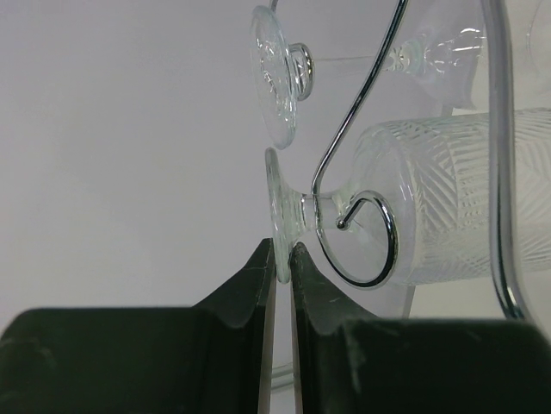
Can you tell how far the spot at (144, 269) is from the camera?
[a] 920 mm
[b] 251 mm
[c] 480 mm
[c] 480 mm
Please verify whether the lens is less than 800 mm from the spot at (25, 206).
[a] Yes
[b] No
[a] Yes
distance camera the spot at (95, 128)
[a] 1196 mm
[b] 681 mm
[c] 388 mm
[c] 388 mm
